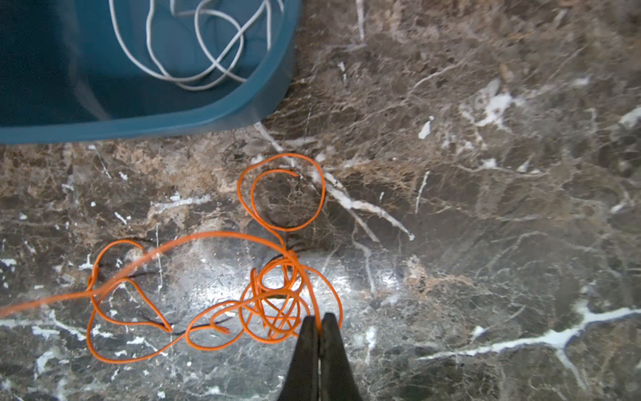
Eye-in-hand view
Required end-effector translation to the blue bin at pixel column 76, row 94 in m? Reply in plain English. Measured from the fingertips in the gripper frame, the blue bin at pixel column 76, row 94 lies 0.148 m to the left, 0.079 m up and 0.090 m forward.
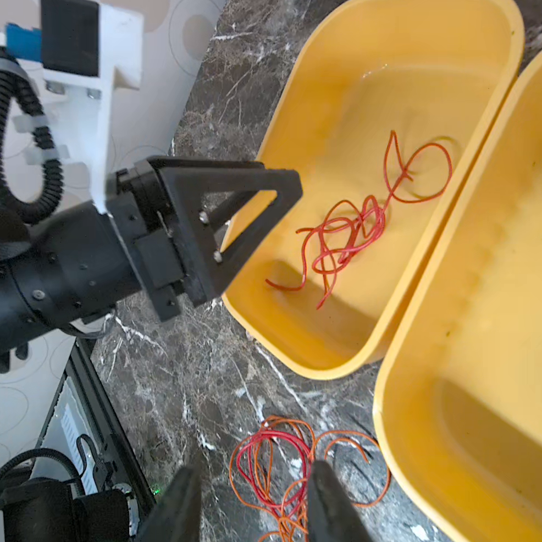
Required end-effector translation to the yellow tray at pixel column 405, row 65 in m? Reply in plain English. Measured from the fingertips in the gripper frame, the yellow tray at pixel column 405, row 65 lies 0.124 m to the right, 0.093 m up and 0.268 m forward.
